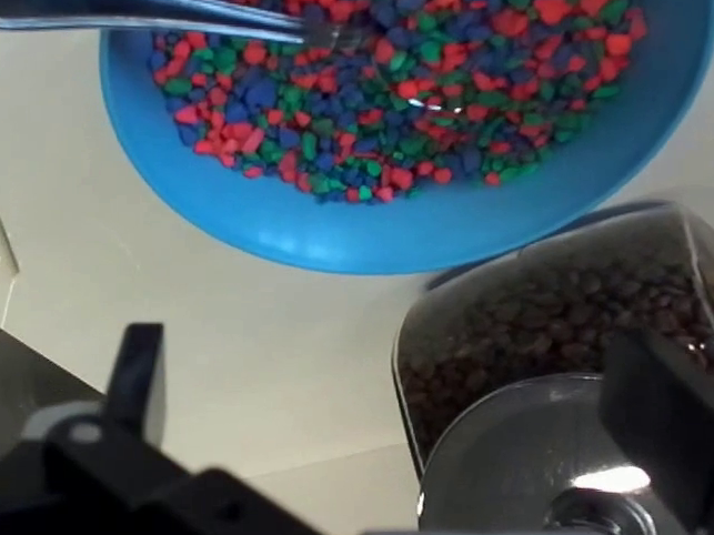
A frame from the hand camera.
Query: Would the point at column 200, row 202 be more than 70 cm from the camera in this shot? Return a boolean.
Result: False
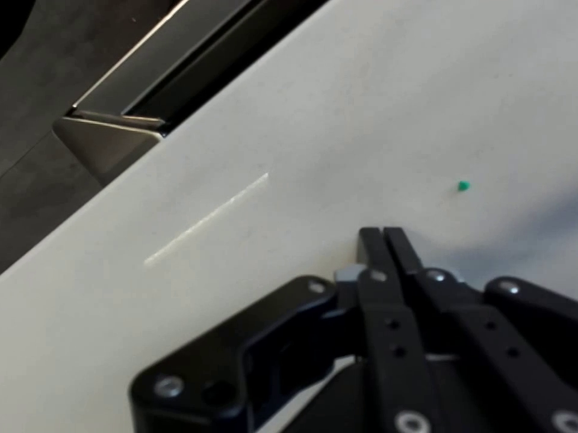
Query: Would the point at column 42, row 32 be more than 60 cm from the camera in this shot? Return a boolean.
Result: True
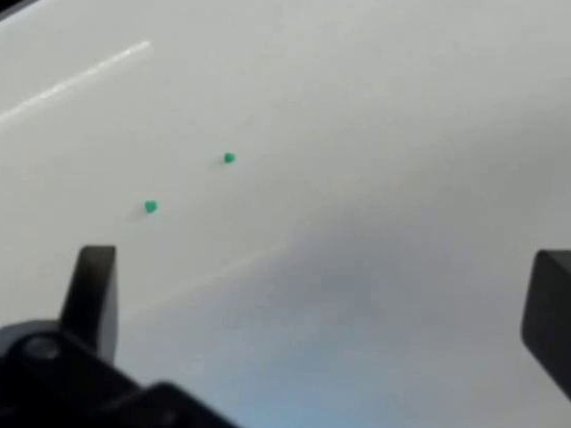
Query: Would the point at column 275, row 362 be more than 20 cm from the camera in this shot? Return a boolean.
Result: True
